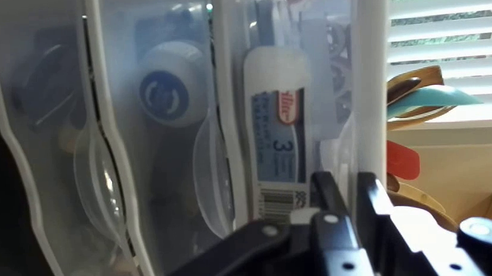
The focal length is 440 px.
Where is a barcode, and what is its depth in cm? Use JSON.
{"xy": [275, 203], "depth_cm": 17.6}
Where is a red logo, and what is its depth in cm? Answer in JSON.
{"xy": [286, 96], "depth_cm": 16.4}
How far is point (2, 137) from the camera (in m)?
0.206
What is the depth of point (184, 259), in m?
0.213
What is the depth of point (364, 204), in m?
0.161
